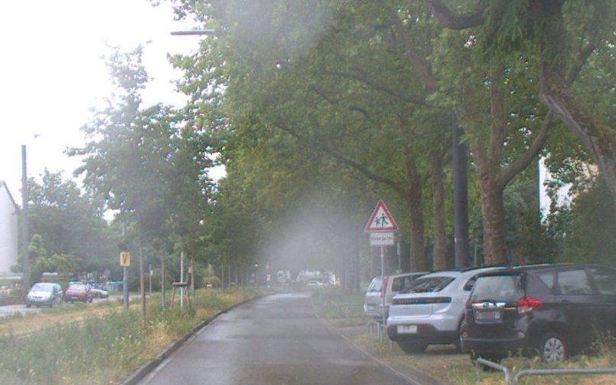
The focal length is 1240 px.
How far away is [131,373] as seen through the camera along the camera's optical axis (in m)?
18.7

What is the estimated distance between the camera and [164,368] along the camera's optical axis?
2120 centimetres

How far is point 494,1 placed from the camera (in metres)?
17.4

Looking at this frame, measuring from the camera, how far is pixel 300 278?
30742 mm

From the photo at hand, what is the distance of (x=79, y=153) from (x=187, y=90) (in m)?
16.0

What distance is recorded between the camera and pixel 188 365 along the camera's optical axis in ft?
73.5

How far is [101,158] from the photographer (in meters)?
31.1

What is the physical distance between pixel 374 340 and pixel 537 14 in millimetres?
12111

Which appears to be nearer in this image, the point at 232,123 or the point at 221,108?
the point at 232,123

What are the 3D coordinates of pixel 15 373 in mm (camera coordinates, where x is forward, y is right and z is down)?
(15255, -3641, 2133)

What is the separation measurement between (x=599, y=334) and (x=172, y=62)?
33.7 meters

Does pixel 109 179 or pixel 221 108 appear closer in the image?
pixel 109 179

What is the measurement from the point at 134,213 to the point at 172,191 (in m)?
1.19

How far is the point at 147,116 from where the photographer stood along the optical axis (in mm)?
32164

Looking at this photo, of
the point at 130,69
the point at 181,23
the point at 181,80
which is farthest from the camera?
the point at 181,80

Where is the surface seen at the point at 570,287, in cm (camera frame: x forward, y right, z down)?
(1948, 413, 144)

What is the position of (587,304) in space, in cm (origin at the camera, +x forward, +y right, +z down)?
(1929, 436, 167)

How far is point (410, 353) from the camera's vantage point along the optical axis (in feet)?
82.3

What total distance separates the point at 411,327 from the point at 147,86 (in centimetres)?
1048

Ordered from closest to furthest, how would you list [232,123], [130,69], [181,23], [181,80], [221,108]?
[181,23]
[130,69]
[232,123]
[221,108]
[181,80]

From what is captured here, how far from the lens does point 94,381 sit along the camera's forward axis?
15.7 m

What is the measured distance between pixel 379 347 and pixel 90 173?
8986mm
